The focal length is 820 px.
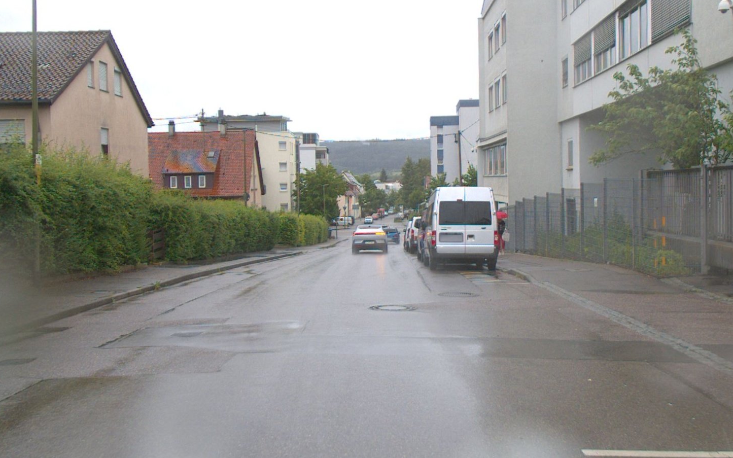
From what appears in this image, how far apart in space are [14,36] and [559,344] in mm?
30509

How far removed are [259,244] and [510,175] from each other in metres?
14.3

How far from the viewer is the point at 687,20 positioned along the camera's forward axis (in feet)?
77.4

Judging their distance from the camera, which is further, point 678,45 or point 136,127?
point 136,127

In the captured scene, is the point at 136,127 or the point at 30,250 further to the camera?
the point at 136,127

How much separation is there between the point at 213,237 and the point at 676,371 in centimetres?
2660

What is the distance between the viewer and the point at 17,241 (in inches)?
626

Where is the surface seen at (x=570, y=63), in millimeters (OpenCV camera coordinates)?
(10247, -7916, 40794)

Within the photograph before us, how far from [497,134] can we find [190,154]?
29.8m

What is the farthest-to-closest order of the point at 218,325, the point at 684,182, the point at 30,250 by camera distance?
the point at 684,182 → the point at 30,250 → the point at 218,325

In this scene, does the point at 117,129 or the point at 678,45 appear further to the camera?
the point at 117,129

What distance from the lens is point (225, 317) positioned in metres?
12.9

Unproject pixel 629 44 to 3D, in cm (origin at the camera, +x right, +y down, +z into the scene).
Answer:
(967, -647, 2981)

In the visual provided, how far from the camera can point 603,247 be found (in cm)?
2176

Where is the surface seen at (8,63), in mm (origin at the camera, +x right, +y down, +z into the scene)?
(-13482, -5943, 30894)

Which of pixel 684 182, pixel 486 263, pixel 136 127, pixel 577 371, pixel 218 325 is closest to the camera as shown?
pixel 577 371

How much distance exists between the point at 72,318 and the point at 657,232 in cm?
1168

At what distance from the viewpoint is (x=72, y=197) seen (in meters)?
18.3

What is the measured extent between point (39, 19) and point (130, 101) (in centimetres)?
2028

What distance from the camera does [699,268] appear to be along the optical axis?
18.0 m

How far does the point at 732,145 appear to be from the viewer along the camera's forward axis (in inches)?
753

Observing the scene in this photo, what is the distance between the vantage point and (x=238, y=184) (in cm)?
6706

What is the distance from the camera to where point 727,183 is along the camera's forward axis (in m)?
16.7
